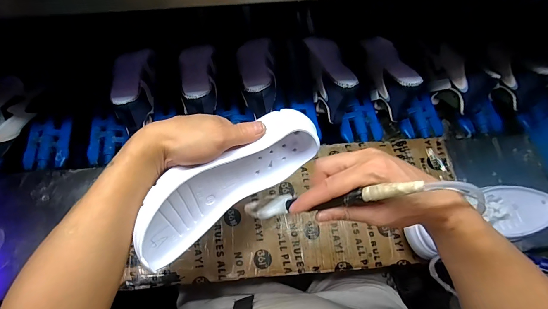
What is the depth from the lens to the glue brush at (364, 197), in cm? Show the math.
Edge pixels: (245, 204), (485, 200)
Actual span across the line of sight ≈ 24.5 cm
Span in pixels = √((485 - 245)² + (204 - 200)²) = 240 px
Focal length ≈ 300 px
Distance from the camera = focal length · actual span / span in pixels = 300 · 24.5 / 240 = 30.6 cm
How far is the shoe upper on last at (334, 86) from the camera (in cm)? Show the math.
Edge pixels: (322, 38), (338, 124)
Actual span across the line of sight ≈ 20.0 cm
Span in pixels = √((338 - 322)² + (124 - 38)²) = 87 px
Distance from the camera = focal length · actual span / span in pixels = 300 · 20.0 / 87 = 69.0 cm
